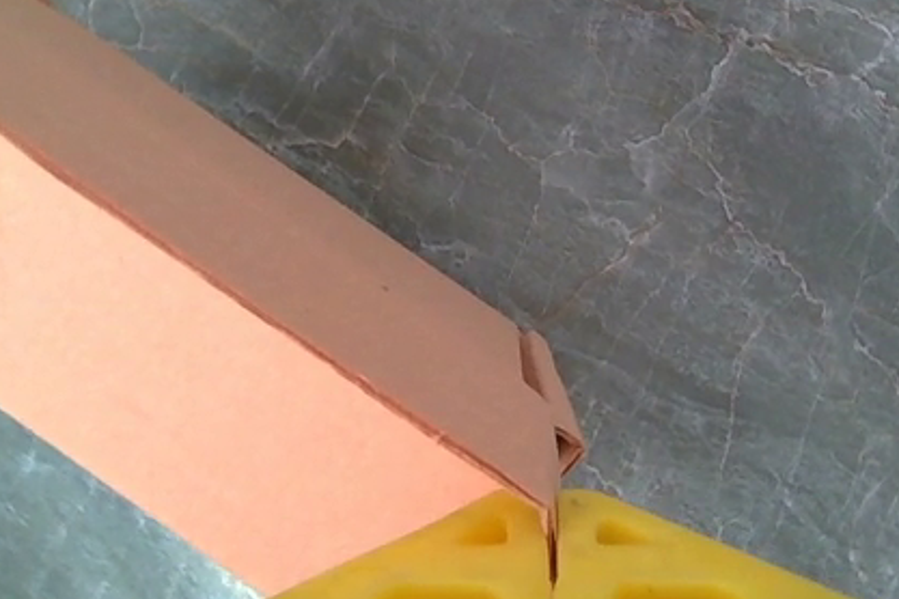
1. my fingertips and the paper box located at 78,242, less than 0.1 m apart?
yes
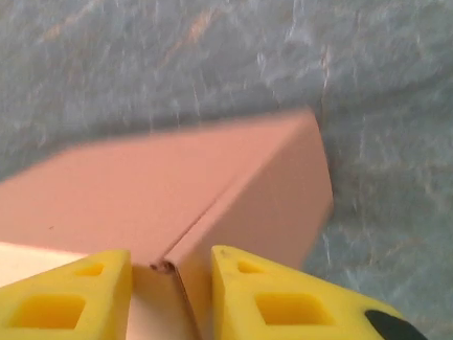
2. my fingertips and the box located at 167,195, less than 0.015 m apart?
no
